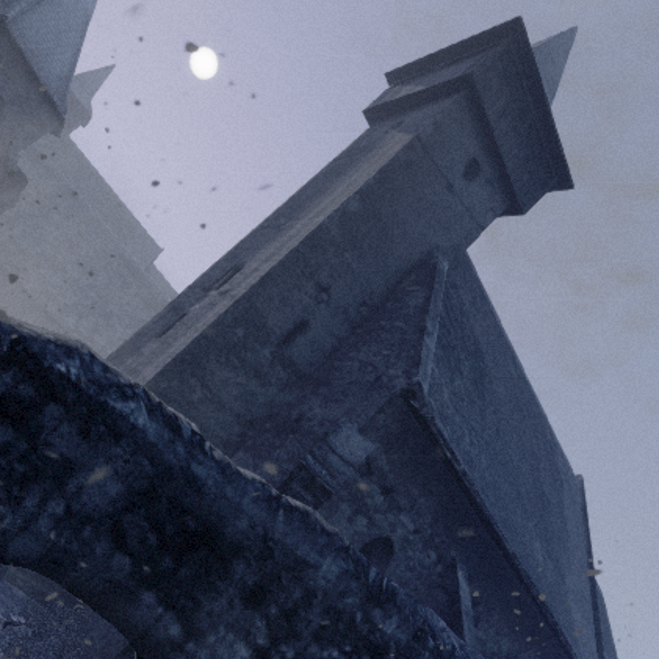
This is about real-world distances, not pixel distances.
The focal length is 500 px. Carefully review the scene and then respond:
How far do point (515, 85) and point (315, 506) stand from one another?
1101 cm

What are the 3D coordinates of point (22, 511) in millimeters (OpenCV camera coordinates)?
(-1772, 1050, 2650)

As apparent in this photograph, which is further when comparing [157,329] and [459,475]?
[157,329]

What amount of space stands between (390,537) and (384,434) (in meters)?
2.17

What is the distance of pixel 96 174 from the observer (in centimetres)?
4259

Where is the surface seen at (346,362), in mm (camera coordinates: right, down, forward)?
(320, 723, 10644)

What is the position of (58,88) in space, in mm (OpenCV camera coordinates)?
(-7704, -6802, 13881)

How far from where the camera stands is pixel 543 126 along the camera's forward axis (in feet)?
43.9

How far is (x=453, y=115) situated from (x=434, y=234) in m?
2.65

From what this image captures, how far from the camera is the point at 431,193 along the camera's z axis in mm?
12092

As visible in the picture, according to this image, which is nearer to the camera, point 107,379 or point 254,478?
point 107,379

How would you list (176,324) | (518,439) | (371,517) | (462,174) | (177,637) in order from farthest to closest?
(518,439), (462,174), (176,324), (371,517), (177,637)

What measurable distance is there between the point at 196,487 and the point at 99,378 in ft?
3.14

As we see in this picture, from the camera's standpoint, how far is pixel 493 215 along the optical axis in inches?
525

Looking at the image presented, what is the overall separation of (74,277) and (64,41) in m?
16.6

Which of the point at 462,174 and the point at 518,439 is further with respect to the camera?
the point at 518,439

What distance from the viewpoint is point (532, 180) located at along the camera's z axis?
13671 mm

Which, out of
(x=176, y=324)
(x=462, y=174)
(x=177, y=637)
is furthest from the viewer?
(x=462, y=174)

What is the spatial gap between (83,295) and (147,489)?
93.1 ft

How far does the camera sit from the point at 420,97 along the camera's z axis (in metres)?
13.3

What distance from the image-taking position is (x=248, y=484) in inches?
138

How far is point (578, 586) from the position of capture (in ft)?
53.0

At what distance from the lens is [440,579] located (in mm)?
10347
